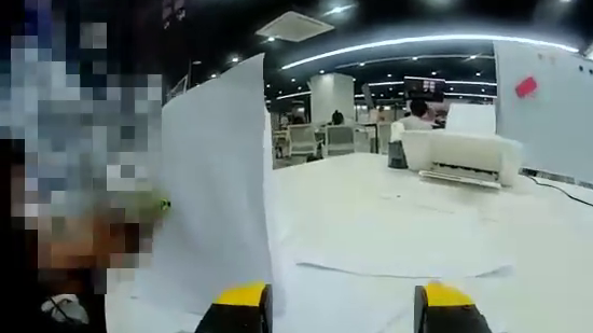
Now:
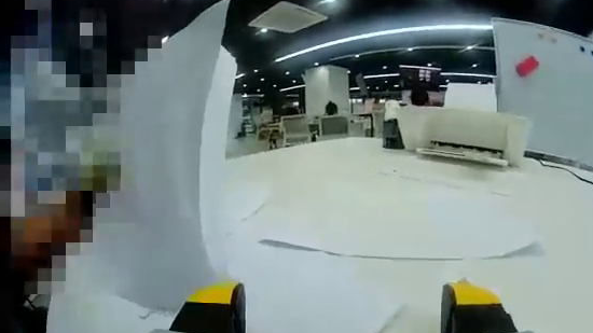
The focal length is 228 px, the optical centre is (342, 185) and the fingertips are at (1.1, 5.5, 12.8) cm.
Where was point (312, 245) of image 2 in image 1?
[325, 262]
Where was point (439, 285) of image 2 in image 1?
[413, 288]
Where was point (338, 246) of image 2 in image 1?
[346, 262]
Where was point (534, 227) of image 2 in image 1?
[518, 248]
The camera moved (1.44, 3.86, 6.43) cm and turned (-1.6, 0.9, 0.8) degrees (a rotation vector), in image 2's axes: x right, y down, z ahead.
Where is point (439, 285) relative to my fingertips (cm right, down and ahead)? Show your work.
In image 1: (413, 288)
Lens distortion: too large to triangulate
Depth by eye ~ 14.7 cm
Right of the camera ~ 7.2 cm
Down from the camera ~ 7.5 cm
Offset = (right, down, depth) - fingertips = (7.2, 7.5, 14.7) - (1.1, 5.5, 12.8) = (6.1, 2.0, 1.9) cm
If I closed now, would that point be between the fingertips? no
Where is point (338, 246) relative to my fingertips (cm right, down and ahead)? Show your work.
In image 1: (346, 262)
Lens distortion: too large to triangulate
Depth by eye ~ 20.8 cm
Right of the camera = (x - centre x) * depth / focal length = (338 - 342) * 20.8 / 228 = -0.4 cm
Down from the camera = (y - centre y) * depth / focal length = (246 - 185) * 20.8 / 228 = 5.6 cm
Offset = (right, down, depth) - fingertips = (-0.4, 5.6, 20.8) - (1.1, 5.5, 12.8) = (-1.5, 0.1, 8.0) cm
If I closed now, would that point be between the fingertips? no
